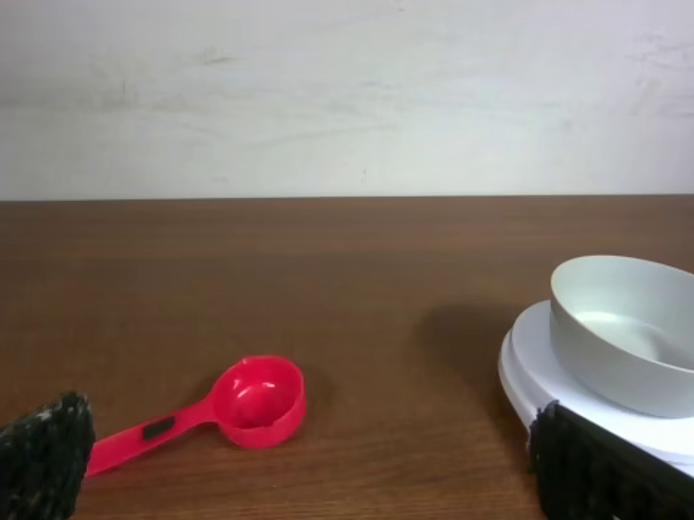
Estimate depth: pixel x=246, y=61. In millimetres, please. Roughly 532 mm from the viewpoint.
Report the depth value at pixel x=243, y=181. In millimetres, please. About 604 mm from the camera.
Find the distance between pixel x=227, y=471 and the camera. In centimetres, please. Close to 26.8 cm.
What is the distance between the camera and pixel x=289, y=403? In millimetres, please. Depth: 312 mm.
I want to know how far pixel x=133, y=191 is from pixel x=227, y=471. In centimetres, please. Around 43.5 cm.
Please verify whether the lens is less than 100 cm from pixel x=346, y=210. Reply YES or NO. YES.
